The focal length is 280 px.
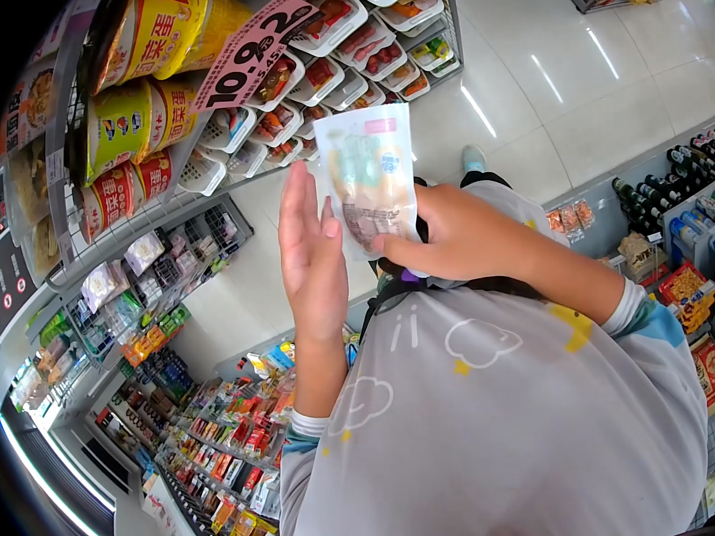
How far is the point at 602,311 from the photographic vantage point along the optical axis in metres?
0.199

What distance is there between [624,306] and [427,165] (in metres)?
1.137

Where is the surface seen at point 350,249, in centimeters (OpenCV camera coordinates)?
(-0.8, -2.2, 32.5)

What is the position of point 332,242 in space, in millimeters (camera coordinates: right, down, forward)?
(-20, -21, 223)

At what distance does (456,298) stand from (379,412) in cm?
13.3

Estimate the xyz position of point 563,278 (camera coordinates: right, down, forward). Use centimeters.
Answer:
(18.8, 1.0, 20.2)

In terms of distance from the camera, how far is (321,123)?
9.69 inches

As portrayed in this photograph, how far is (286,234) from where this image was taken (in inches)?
9.08

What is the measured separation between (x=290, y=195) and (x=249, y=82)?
0.919ft

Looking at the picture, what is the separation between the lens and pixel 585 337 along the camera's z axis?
0.180 metres

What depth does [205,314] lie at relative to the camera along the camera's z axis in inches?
100.83

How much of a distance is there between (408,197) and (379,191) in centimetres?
2.8

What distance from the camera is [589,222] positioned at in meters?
0.891

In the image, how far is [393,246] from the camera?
227 mm

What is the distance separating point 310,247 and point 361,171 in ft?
0.269

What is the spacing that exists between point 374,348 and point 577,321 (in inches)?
8.77

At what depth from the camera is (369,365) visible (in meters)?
0.285

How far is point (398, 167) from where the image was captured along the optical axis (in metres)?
0.204
